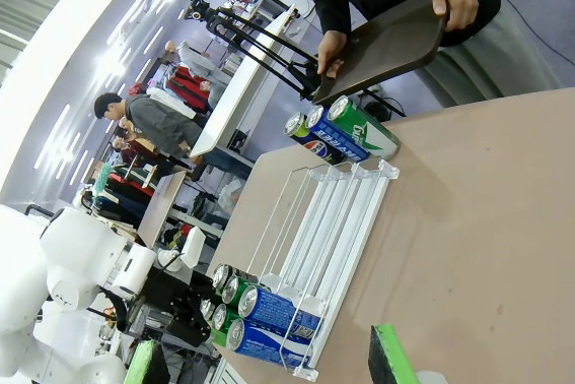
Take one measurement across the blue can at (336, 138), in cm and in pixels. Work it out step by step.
True span ≈ 13.6 cm
Edges: (309, 112), (359, 161)
Span in the image = √((359 - 309)² + (161 - 112)²) = 70 px
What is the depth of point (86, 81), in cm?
373.2
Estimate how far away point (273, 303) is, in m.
0.547
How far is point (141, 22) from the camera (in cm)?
390.5
